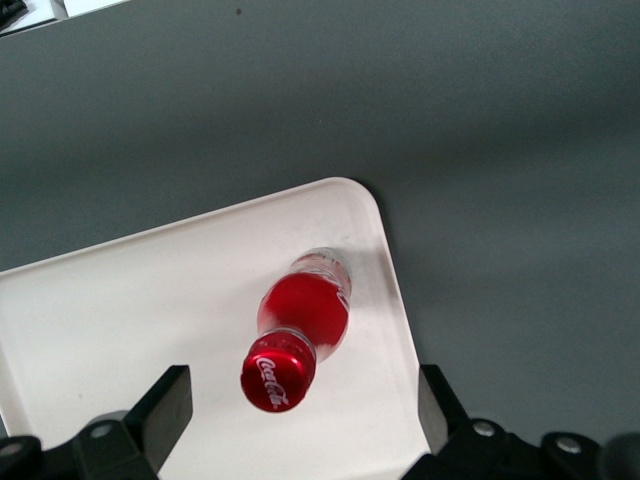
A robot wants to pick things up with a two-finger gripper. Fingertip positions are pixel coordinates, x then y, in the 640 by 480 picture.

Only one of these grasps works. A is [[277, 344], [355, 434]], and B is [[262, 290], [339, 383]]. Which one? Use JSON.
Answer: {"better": "B", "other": "finger_hits_object"}

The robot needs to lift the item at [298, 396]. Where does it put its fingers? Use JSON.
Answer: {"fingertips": [[242, 312], [344, 350]]}

